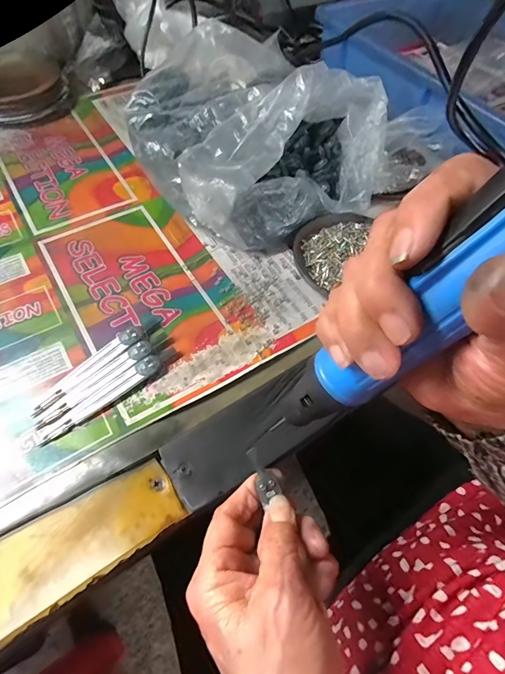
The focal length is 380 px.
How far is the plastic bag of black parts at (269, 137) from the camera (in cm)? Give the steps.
Edges: (148, 72), (367, 210)
Actual size: about 28.6 cm
Apparent size = sqrt((367 - 148)^2 + (210 - 72)^2) = 259 px
Distance from the camera = focal length * actual size / apparent size = 380 * 28.6 / 259 = 42.0 cm
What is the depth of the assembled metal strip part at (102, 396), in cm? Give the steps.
Edges: (34, 442), (171, 348)
Actual size: about 12.3 cm
Apparent size = sqrt((171 - 34)^2 + (442 - 348)^2) = 166 px
Distance from the camera = focal length * actual size / apparent size = 380 * 12.3 / 166 = 28.2 cm
